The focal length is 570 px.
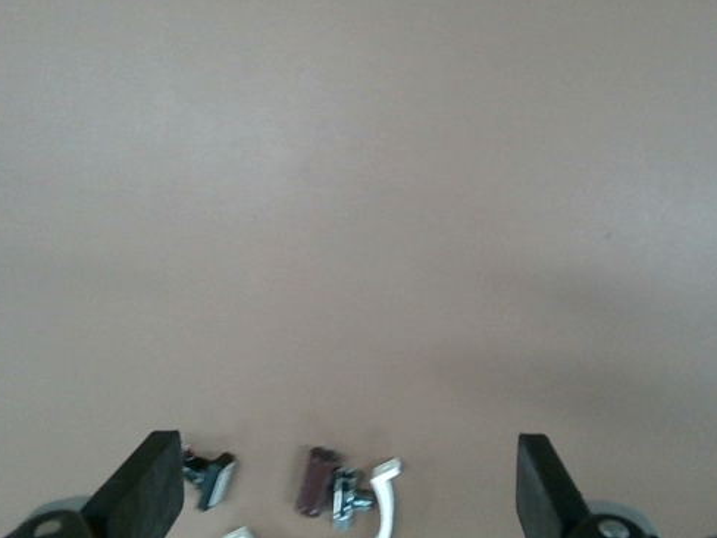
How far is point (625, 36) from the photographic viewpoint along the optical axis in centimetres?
51.7

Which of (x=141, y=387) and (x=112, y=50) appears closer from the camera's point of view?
(x=112, y=50)

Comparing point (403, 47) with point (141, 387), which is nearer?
point (403, 47)

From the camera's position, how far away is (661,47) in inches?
20.29

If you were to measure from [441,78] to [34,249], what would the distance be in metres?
0.438

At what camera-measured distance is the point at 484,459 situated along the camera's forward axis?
573mm

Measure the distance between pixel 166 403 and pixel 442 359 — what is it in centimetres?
28.4

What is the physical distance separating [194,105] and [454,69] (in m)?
0.253

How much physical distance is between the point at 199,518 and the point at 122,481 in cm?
53.2

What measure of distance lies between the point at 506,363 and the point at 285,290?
23.0cm

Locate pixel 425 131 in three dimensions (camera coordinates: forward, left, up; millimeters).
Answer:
(541, -64, 132)

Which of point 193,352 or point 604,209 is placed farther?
point 193,352

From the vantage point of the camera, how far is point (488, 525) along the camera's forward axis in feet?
1.904

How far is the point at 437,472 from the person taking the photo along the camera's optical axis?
22.76 inches

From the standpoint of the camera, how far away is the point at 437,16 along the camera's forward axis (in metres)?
0.528

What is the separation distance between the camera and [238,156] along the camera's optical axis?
1.828 ft

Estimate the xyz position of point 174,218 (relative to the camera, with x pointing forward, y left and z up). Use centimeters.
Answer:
(56.9, 18.2, 5.0)

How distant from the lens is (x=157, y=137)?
561 millimetres

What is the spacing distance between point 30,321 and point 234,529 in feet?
0.980

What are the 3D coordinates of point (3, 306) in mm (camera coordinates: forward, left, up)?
(593, 360, -38)

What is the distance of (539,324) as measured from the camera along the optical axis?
0.553 meters
